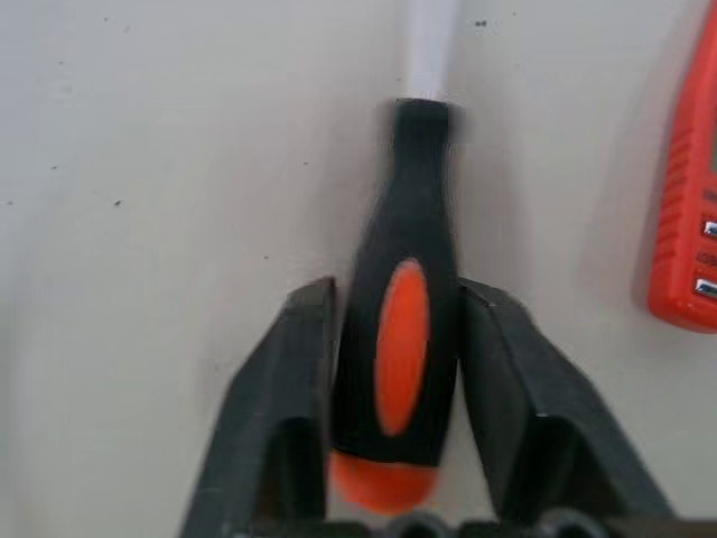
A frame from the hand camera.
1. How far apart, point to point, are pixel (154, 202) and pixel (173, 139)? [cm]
1.7 cm
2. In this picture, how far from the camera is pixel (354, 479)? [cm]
8.6 cm
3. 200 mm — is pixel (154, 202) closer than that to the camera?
yes
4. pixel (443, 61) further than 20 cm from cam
no
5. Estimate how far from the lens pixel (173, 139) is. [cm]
11.4 cm
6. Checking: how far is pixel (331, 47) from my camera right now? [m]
0.116 m
